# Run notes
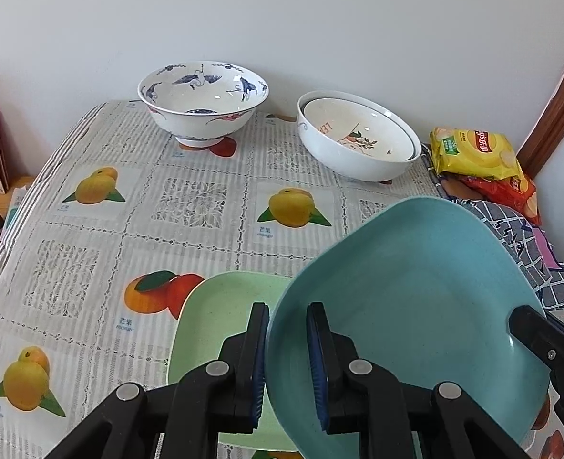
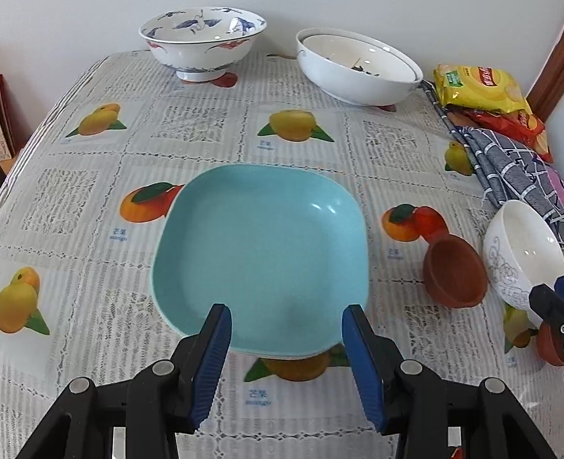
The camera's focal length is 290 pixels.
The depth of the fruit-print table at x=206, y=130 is 31 centimeters.
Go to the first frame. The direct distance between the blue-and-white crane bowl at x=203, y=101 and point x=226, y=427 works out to 46 centimeters.
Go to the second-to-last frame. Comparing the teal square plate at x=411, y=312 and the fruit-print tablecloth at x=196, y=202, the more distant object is the fruit-print tablecloth.
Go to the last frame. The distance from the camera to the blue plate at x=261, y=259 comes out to 22 centimeters.
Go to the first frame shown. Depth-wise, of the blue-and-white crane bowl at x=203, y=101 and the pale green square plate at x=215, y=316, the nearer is the pale green square plate.
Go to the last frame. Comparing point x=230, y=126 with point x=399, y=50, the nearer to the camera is point x=230, y=126.
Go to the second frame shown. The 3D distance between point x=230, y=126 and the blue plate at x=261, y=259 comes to 17 centimeters.
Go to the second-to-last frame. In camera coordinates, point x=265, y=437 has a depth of 18 centimeters.
